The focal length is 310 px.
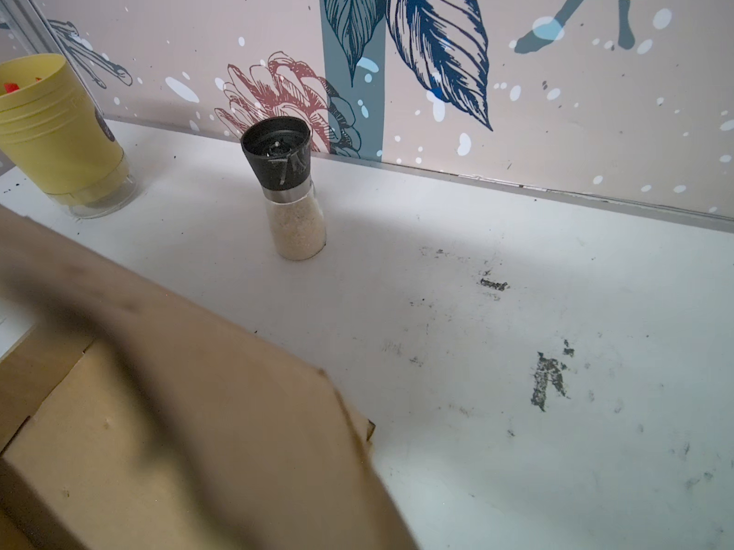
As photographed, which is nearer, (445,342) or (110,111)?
(445,342)

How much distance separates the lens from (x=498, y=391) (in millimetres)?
272

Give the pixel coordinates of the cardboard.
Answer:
[181, 430]

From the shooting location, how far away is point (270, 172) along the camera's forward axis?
259 millimetres

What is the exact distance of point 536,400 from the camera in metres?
0.269

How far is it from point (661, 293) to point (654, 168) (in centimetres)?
15.3

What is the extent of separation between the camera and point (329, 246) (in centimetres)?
36.2

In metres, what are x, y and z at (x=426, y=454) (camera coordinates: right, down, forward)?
(0.043, 0.127, 0.244)

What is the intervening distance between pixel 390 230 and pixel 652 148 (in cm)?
29.6

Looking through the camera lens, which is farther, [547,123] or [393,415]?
[547,123]

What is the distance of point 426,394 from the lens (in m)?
0.269

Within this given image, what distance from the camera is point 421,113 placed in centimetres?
42.4

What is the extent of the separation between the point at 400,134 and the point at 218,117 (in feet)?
1.077

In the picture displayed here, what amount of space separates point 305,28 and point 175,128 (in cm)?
34.9

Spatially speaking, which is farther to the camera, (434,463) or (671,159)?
(671,159)

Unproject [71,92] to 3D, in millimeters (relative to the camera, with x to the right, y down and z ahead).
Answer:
(-336, -195, 318)

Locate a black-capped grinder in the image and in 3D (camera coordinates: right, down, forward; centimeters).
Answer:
[289, 189], at (-7.2, -7.3, 27.9)

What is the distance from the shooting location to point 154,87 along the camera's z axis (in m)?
0.521

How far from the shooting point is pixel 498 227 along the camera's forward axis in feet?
1.237
